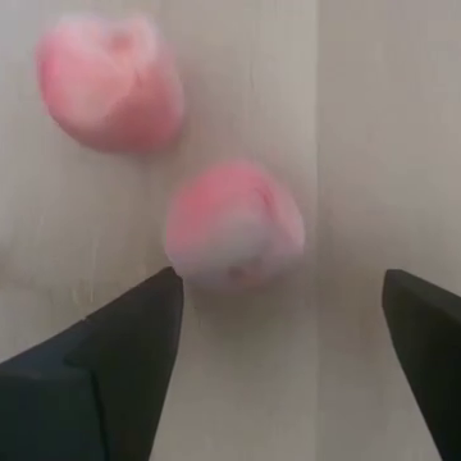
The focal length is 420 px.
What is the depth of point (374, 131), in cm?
11.4
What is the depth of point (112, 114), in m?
0.085
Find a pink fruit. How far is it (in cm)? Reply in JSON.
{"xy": [108, 72], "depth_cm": 8.3}
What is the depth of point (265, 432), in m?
0.116
